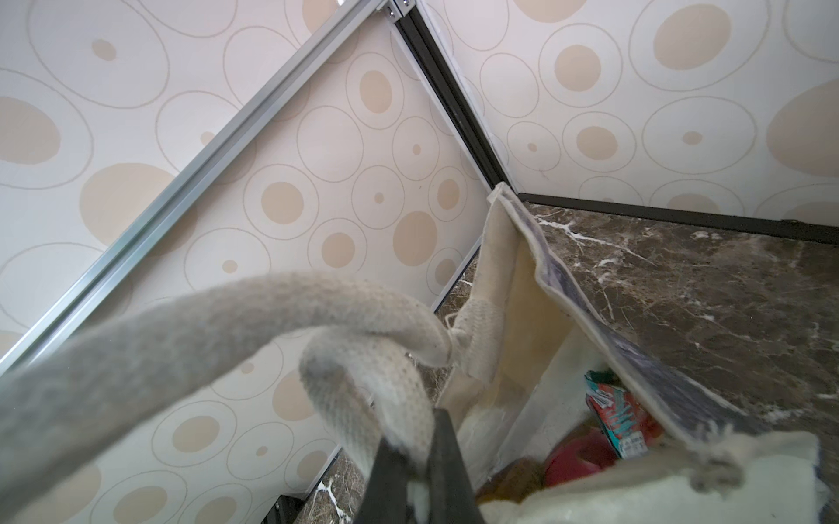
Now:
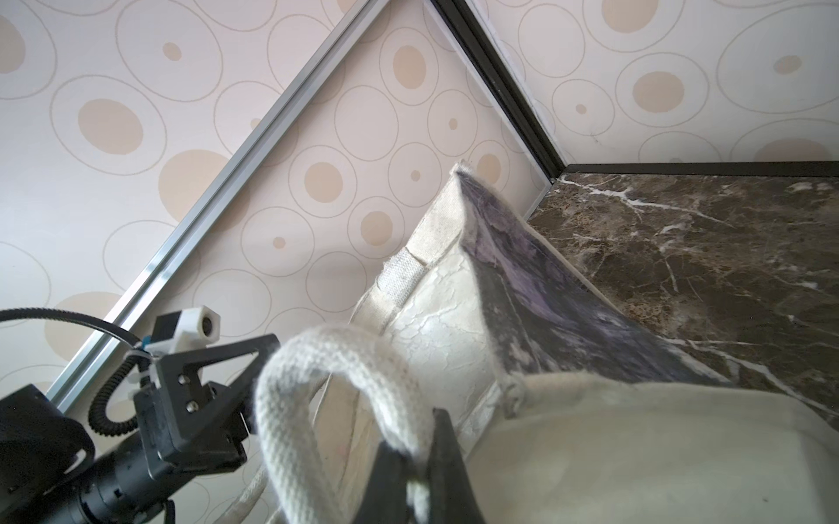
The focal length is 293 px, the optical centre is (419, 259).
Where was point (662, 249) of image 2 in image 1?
[600, 280]
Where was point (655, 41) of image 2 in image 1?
[596, 102]
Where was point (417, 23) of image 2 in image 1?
[385, 50]
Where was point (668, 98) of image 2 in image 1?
[605, 149]
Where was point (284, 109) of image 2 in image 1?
[242, 125]
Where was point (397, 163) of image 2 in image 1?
[361, 185]
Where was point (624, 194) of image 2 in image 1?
[568, 227]
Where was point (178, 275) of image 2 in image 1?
[104, 306]
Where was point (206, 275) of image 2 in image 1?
[140, 304]
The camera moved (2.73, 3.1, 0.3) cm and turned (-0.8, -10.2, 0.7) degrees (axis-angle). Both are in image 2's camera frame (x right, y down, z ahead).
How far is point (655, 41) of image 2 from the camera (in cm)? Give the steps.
In image 1: (596, 102)
Lens distortion: small, but non-square pixels can throw off triangulation
Depth ≈ 33.7 cm
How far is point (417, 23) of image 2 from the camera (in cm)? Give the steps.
In image 1: (385, 50)
Lens distortion: small, but non-square pixels can throw off triangulation
Depth ≈ 46.5 cm
